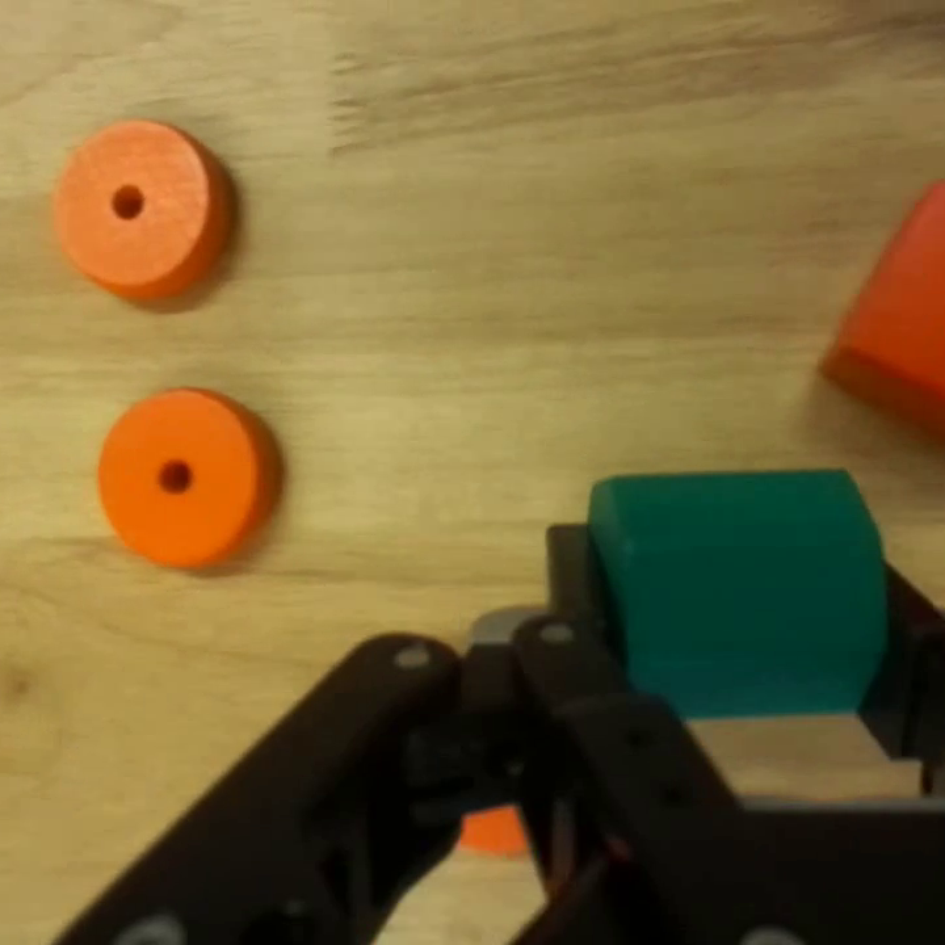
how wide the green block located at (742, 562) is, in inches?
around 1.5 in

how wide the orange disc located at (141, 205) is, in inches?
around 1.4 in

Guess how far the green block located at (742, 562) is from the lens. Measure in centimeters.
around 14.0 cm

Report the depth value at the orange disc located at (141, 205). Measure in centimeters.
around 20.4 cm

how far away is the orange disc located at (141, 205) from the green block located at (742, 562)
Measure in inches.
around 5.8 in

